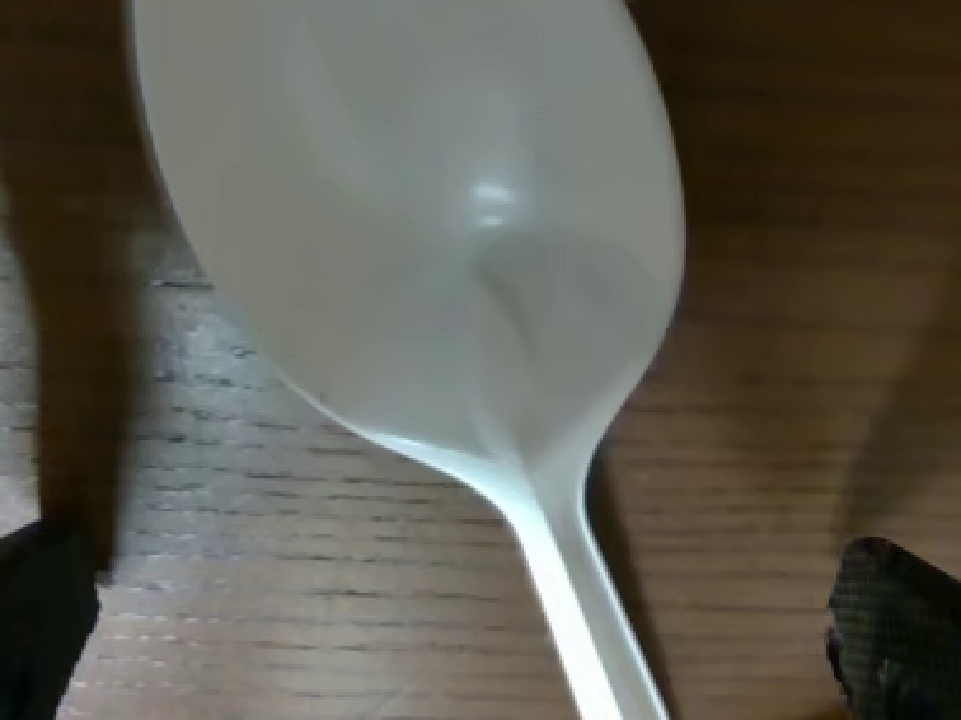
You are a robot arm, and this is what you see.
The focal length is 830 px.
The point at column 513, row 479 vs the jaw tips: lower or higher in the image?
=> higher
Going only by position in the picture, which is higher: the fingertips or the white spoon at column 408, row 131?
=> the white spoon at column 408, row 131
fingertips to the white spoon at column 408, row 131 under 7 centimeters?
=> yes
